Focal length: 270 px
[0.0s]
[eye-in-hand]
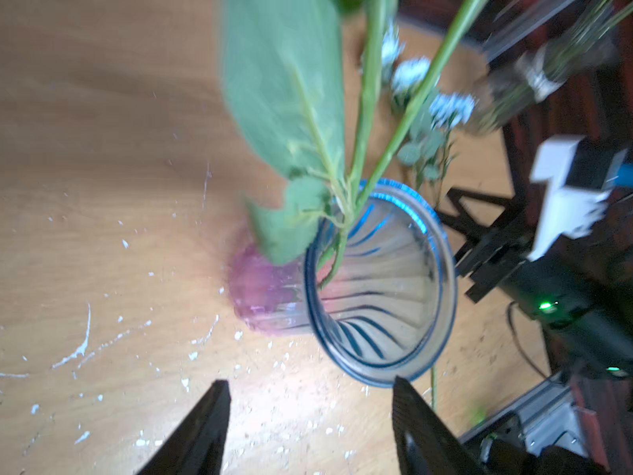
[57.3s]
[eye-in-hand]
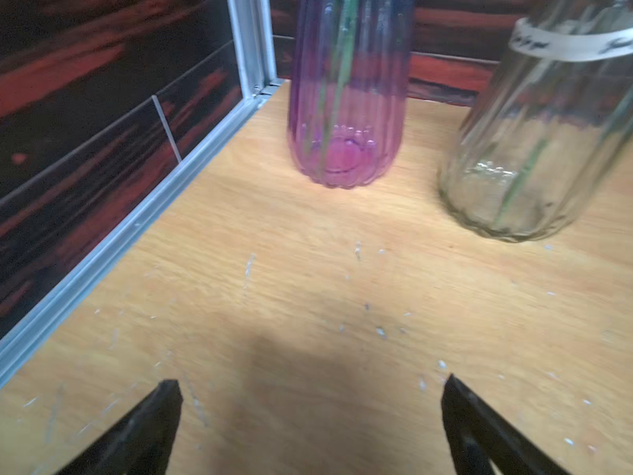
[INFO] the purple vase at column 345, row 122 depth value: 21cm
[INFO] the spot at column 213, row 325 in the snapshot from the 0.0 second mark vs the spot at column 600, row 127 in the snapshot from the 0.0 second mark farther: The spot at column 600, row 127 in the snapshot from the 0.0 second mark
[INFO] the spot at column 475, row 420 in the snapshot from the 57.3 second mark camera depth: 8cm
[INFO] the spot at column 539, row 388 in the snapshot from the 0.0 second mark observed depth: 57cm
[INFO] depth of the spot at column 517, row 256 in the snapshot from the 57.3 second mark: 21cm
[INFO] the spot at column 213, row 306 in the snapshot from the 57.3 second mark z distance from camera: 18cm
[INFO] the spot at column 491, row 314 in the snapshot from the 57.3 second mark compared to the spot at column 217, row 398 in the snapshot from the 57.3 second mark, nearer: The spot at column 217, row 398 in the snapshot from the 57.3 second mark
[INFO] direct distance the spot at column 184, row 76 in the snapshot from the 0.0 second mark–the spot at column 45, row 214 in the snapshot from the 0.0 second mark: 20cm
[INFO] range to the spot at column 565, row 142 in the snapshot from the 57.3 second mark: 17cm
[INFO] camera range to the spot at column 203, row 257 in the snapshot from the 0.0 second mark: 30cm
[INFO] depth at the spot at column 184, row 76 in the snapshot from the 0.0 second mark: 32cm
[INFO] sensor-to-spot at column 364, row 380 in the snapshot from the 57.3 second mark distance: 15cm
